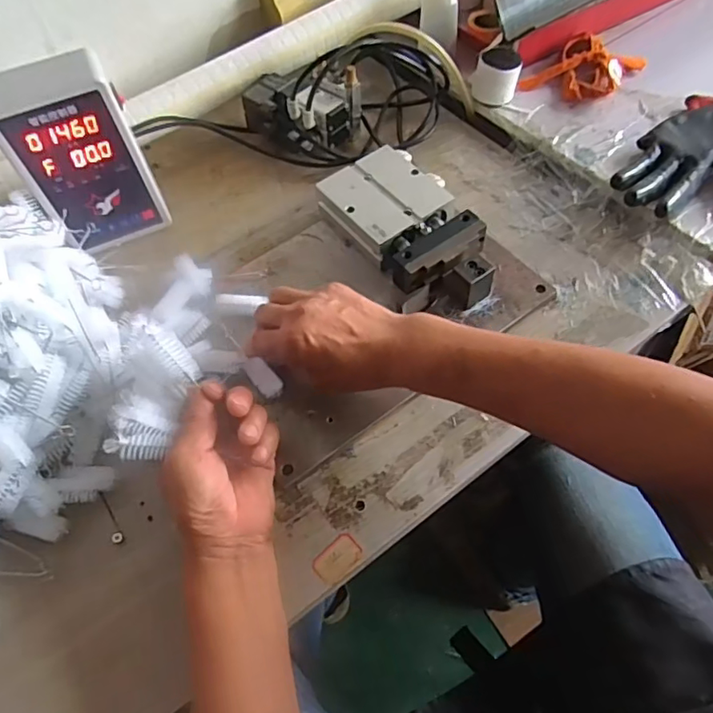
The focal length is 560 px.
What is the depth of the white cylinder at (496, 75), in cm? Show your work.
Edge pixels: (499, 44), (499, 107)
Actual size: about 7.3 cm
Size in the image = 107 - 44 = 63 px
Depth = focal length * actual size / size in the image = 560 * 7.3 / 63 = 64.9 cm
